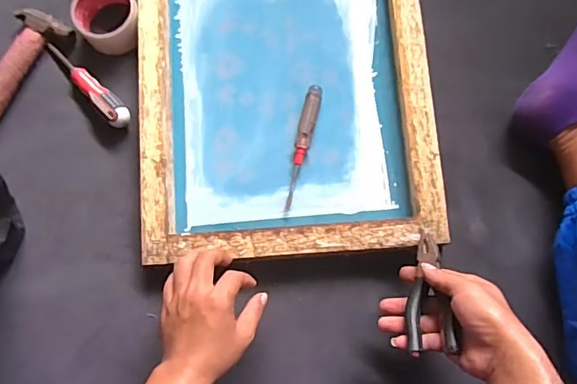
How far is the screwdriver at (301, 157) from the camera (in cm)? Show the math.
Opposite edges: (317, 86), (284, 213)
Physical size across the view: about 17.5 cm
Size in the image = sqrt((317 - 284)^2 + (213 - 86)^2) = 131 px
Focal length: about 510 px
Depth = focal length * physical size / size in the image = 510 * 17.5 / 131 = 68.1 cm
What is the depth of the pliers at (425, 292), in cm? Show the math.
Opposite edges: (429, 232), (444, 353)
Physical size across the view: about 13.4 cm
Size in the image = sqrt((444 - 429)^2 + (353 - 232)^2) = 122 px
Depth = focal length * physical size / size in the image = 510 * 13.4 / 122 = 56.0 cm
